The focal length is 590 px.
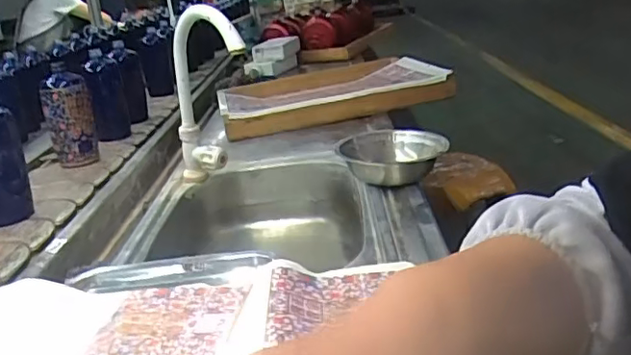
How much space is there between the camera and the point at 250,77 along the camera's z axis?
177.8 cm

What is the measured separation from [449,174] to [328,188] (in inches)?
23.83

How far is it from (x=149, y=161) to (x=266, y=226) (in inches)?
11.32

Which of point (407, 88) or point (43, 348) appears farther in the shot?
point (407, 88)

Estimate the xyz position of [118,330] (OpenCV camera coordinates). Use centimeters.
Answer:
(-19.8, 15.4, 57.8)

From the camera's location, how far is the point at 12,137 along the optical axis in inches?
35.47

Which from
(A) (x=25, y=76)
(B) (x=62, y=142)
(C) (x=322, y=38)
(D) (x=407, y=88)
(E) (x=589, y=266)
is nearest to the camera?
(E) (x=589, y=266)

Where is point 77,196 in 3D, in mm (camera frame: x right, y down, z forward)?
(-386, 31, 927)

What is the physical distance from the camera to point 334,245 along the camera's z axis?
989 millimetres

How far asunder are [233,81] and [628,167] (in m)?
1.532

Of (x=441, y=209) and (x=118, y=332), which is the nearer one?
(x=118, y=332)

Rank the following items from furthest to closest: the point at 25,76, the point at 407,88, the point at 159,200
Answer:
1. the point at 25,76
2. the point at 407,88
3. the point at 159,200

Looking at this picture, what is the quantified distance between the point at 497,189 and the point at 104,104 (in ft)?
3.281

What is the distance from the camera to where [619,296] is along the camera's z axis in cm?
29.1

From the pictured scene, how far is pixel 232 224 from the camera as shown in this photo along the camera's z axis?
99.4 centimetres

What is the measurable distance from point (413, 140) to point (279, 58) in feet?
3.754

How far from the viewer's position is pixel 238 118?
1.198 metres

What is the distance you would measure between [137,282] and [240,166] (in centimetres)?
43.4

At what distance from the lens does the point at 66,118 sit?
1.070m

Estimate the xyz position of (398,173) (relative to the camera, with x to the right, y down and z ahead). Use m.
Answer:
(0.116, -0.005, 0.827)

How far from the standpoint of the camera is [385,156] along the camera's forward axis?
946 millimetres

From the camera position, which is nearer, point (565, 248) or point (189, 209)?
point (565, 248)

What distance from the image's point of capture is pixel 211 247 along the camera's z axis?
3.158ft
